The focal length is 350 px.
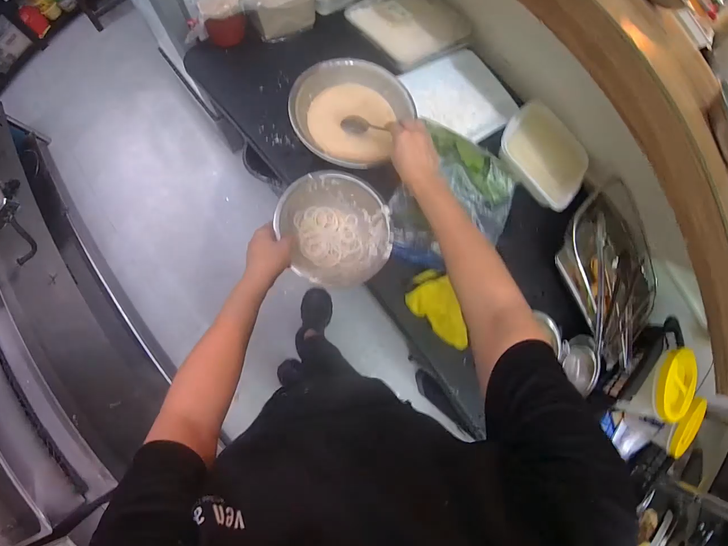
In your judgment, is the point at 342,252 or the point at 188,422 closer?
the point at 188,422

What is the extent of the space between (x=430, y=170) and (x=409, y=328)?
0.307 m

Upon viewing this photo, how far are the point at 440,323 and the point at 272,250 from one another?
33.2 centimetres

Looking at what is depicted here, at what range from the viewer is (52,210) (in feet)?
3.146

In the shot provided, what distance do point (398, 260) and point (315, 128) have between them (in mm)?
294

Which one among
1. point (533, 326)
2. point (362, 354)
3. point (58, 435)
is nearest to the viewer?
point (533, 326)

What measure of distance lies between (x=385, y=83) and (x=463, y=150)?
19.9 cm

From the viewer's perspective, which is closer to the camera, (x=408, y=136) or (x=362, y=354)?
(x=408, y=136)

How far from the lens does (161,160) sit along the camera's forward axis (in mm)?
1286

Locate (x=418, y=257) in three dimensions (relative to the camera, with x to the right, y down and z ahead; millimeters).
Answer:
(100, -27, 630)

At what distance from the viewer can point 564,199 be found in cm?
66.5

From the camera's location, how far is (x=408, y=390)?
1329 millimetres

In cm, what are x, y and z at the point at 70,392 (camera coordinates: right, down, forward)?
(-63.6, 27.0, 52.7)

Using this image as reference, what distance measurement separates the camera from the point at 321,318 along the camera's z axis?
4.256 ft

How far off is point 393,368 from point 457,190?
3.135 feet

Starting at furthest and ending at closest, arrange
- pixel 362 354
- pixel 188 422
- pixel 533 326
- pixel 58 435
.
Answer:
1. pixel 362 354
2. pixel 58 435
3. pixel 533 326
4. pixel 188 422

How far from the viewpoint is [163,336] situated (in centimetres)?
113.9

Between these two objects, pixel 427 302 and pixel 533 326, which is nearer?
pixel 533 326

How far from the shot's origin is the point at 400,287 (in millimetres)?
638

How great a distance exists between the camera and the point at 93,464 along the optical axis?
464mm

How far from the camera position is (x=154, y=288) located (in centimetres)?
121.4

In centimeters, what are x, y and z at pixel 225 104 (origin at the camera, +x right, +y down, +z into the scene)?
(-28.2, -36.3, 63.3)

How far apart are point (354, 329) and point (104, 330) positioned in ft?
3.385
